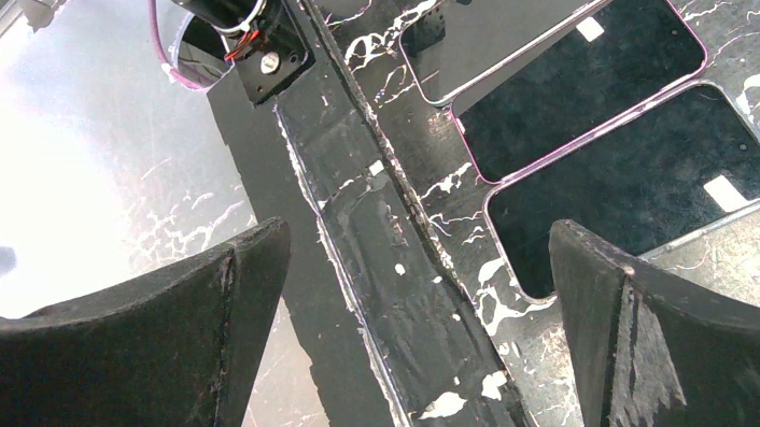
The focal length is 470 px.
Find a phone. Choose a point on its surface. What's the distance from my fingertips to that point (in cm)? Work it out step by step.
Where the fingertips would meet: pixel (417, 228), depth ~ 14.9 cm
Phone: pixel (658, 179), depth ~ 25.4 cm
Ahead = object depth - fingertip depth = 25.4 - 14.9 = 10.5 cm
Right of the fingertips ~ 12.6 cm
Down from the fingertips ~ -1.5 cm
Straight-line distance = sqrt(ahead**2 + right**2 + down**2) = sqrt(10.5**2 + 12.6**2 + (-1.5)**2) = 16.5 cm
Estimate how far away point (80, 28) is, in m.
0.558
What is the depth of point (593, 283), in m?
0.108
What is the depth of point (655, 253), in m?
0.249
